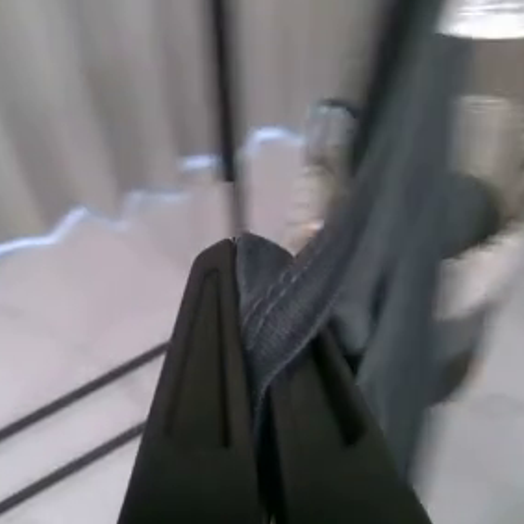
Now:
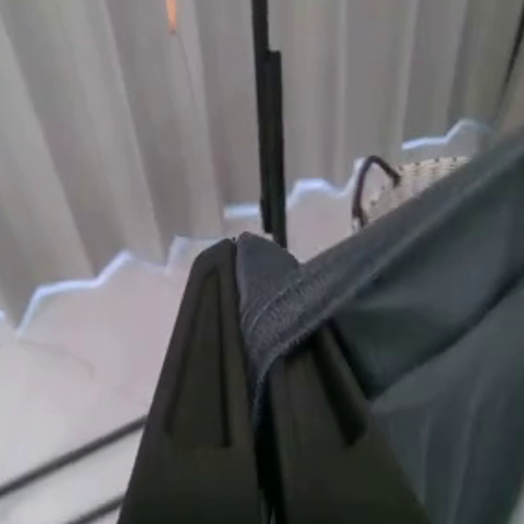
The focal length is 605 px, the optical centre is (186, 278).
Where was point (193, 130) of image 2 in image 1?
[143, 76]
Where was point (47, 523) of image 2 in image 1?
[8, 486]
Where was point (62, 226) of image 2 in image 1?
[9, 181]
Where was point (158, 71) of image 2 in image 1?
[104, 12]
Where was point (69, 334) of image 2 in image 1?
[23, 293]
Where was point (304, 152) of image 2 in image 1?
[259, 98]
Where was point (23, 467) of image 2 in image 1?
out of view
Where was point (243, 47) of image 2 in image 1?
out of view
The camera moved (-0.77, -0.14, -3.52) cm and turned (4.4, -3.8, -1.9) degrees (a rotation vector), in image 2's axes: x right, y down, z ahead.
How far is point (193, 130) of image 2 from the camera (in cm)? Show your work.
In image 1: (143, 76)
Lens distortion: small
With the camera's turn undone = (143, 76) rotated by (-4.4, 3.8, 1.9) degrees = (190, 126)
Parallax in y = 126 − 130 = -4 px, too small to triangulate
Depth by eye ≈ 145.5 cm
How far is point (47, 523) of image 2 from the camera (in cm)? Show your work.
In image 1: (8, 486)
Lens distortion: small
With the camera's turn undone = (8, 486) rotated by (-4.4, 3.8, 1.9) degrees = (39, 530)
Parallax in x = 39 − 47 = -8 px, too small to triangulate
Depth by eye ≈ 113.6 cm
